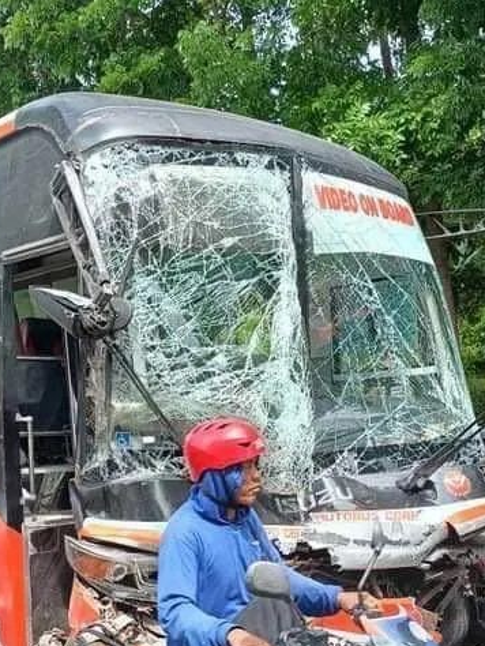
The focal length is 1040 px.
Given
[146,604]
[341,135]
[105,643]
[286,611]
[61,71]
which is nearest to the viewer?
[286,611]

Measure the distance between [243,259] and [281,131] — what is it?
42.5 inches

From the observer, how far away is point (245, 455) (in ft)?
10.1

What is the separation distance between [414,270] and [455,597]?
207cm

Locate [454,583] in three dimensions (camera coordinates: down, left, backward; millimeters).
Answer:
(1477, -1199, -5826)

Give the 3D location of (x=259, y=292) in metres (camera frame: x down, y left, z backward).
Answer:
(-0.16, -0.09, -5.46)

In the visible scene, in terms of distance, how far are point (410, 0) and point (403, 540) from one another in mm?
8361

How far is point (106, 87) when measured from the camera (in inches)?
520

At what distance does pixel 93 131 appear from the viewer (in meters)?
5.36

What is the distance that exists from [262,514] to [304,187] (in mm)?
1880

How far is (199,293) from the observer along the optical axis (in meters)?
5.32

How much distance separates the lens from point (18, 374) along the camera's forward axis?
5.51 m

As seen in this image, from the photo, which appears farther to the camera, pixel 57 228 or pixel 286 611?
pixel 57 228

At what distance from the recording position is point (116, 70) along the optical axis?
1320cm

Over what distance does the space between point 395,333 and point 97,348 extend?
76.3 inches

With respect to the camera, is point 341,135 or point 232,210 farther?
point 341,135

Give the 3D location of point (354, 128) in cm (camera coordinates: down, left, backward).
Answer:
(-205, -119, -1132)

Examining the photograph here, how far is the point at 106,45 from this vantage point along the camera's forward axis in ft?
45.2

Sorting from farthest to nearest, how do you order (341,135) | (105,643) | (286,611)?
(341,135)
(105,643)
(286,611)

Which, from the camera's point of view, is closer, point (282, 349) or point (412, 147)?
point (282, 349)

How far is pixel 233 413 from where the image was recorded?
5.11 metres

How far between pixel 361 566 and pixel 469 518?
0.68 m

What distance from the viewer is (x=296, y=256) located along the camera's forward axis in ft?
18.3
